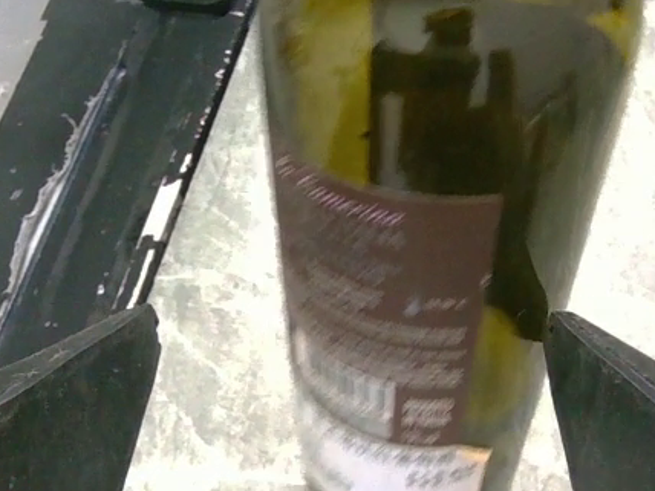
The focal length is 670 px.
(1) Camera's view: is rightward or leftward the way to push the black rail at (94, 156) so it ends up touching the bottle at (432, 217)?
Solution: Rightward
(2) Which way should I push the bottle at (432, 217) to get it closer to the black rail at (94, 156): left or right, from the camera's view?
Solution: Left
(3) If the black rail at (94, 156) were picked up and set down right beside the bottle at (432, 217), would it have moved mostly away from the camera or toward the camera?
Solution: Toward the camera
